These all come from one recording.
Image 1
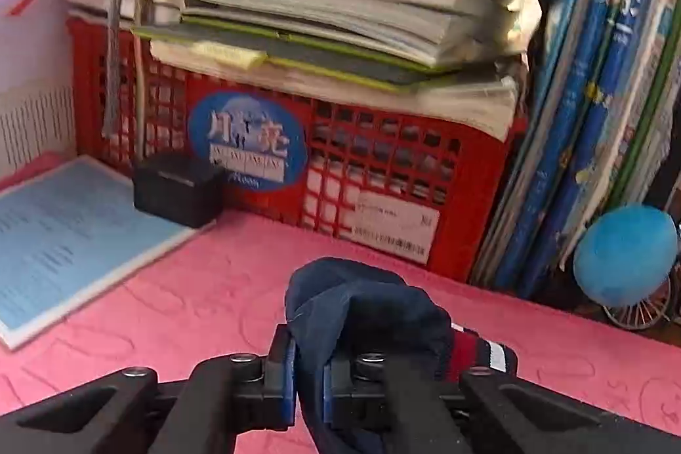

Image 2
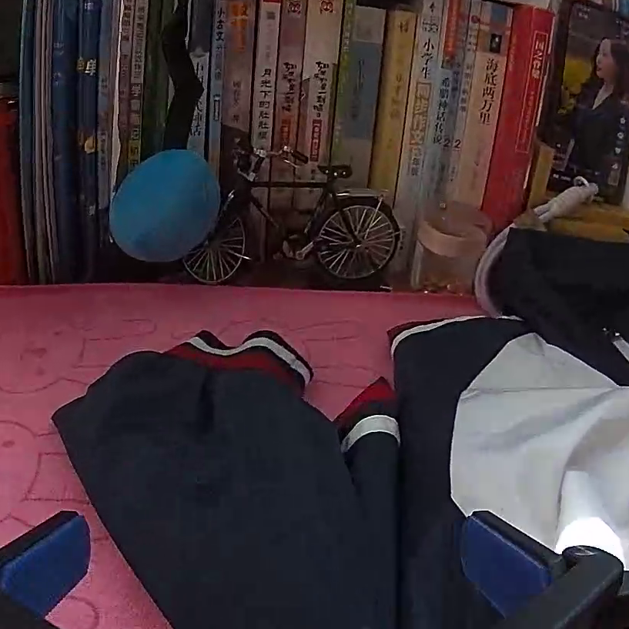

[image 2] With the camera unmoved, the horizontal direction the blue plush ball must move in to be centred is right.
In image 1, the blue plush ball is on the right.
